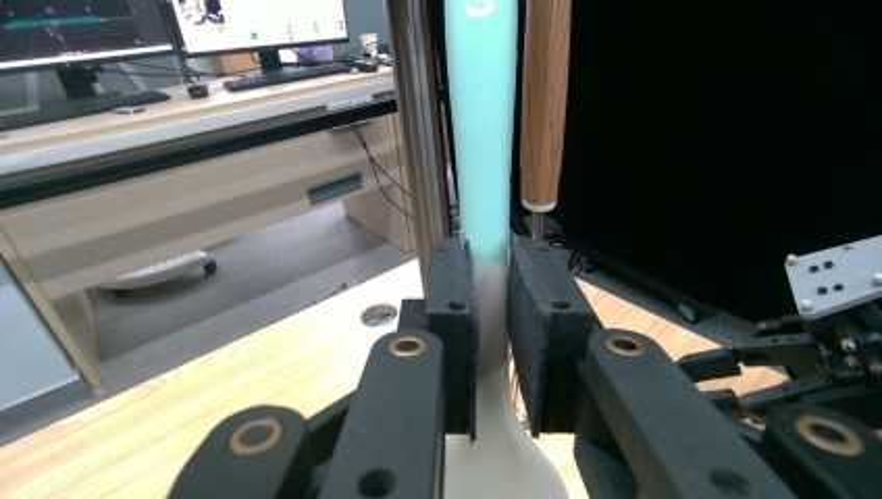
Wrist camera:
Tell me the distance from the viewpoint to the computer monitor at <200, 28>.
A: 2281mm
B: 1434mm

B

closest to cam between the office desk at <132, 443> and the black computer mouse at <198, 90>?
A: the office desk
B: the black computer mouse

A

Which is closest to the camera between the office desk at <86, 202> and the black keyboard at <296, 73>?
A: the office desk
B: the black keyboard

A

